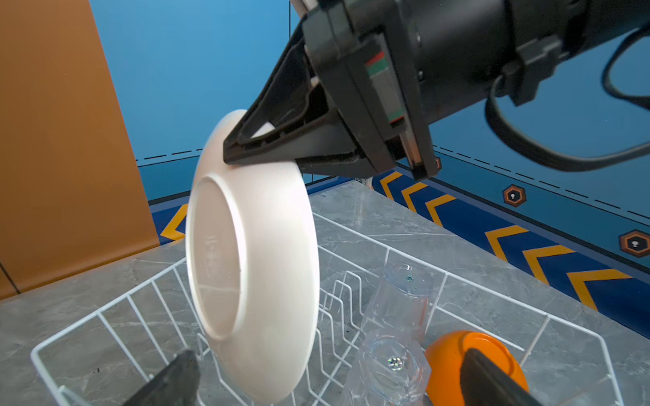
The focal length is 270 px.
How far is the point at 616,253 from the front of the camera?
1.544 ft

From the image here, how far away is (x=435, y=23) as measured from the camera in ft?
0.297

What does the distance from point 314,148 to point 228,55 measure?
0.491 meters

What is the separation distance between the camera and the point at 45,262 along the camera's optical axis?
454 millimetres

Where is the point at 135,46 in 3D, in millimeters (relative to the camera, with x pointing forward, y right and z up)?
(426, -289, 223)

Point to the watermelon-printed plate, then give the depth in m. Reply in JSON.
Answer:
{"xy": [256, 275], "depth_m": 0.137}

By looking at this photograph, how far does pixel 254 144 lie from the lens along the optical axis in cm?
13.9

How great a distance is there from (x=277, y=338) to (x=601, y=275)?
25.90 inches

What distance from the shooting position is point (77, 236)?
46.8cm

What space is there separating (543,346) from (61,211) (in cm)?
77.6

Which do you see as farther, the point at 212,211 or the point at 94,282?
the point at 94,282

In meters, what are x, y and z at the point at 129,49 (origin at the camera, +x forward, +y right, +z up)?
(0.422, -0.295, 0.218)

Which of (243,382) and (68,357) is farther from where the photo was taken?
(68,357)

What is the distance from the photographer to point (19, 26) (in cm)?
34.8

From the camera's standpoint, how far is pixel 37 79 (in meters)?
0.374

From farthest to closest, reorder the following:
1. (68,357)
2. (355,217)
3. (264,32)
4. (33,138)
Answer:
(355,217), (264,32), (33,138), (68,357)

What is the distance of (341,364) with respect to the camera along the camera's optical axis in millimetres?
355

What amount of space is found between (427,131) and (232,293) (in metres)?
0.130
